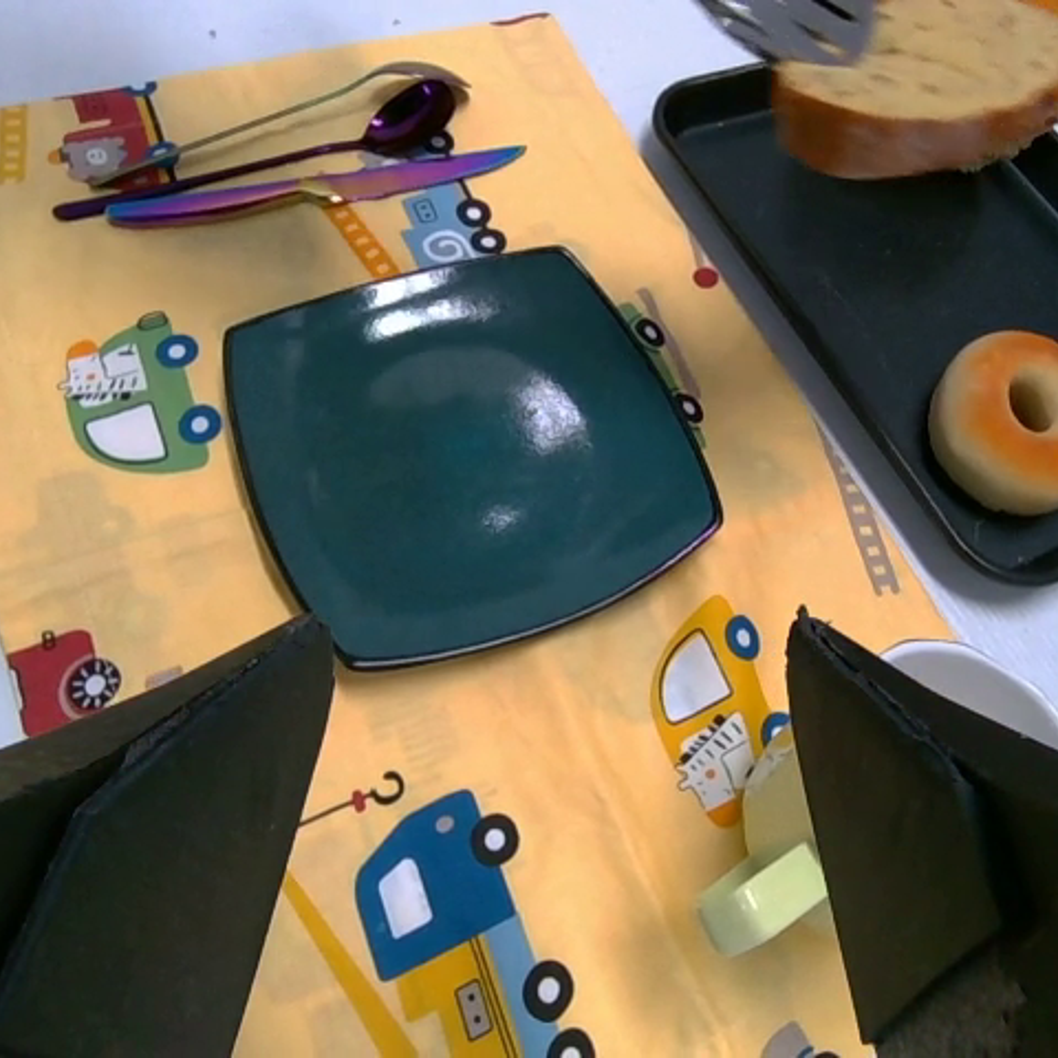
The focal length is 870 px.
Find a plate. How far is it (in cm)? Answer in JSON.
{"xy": [470, 457], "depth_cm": 36.8}
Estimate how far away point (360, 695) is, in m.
0.335
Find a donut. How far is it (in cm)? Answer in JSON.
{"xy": [1019, 424], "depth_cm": 39.7}
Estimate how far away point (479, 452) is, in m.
0.369
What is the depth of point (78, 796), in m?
0.073
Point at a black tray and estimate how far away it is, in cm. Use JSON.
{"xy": [891, 274], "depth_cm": 47.8}
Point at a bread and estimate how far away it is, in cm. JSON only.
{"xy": [959, 82], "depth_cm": 28.3}
